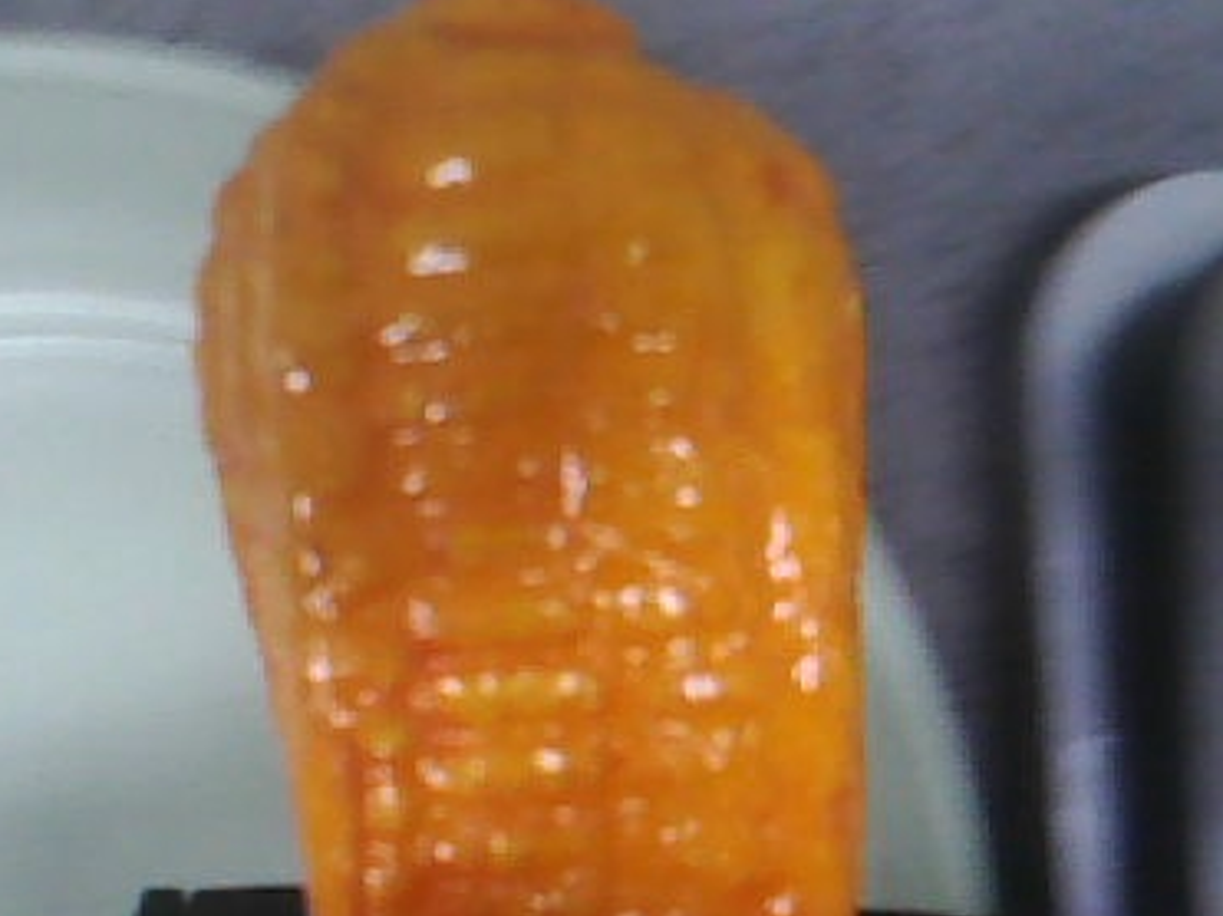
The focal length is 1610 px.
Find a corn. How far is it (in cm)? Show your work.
Position in the image: (535, 308)
Opposite edges: (296, 784), (858, 708)
Apparent size = sqrt((858 - 296)**2 + (784 - 708)**2) = 567 px
Real size ~ 3.4 cm
Depth = focal length * real size / apparent size = 1610 * 3.4 / 567 = 9.7 cm
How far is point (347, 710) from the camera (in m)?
0.092
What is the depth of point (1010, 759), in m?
0.193
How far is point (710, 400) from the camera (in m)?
0.093
